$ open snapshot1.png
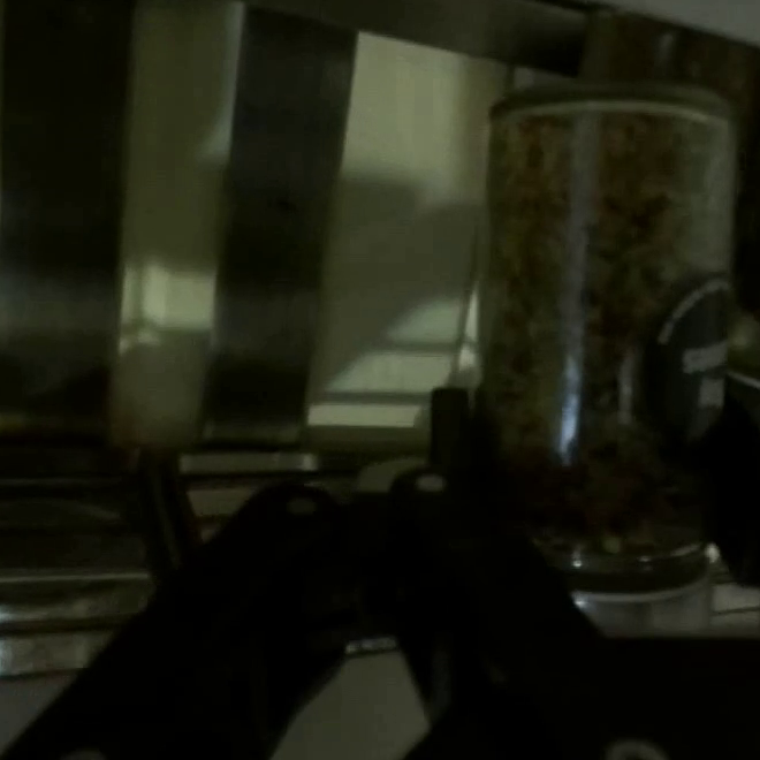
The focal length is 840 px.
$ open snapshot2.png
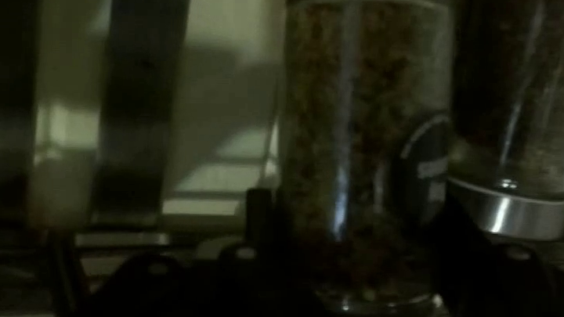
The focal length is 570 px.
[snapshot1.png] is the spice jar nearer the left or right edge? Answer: right
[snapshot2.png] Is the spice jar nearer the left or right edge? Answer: right
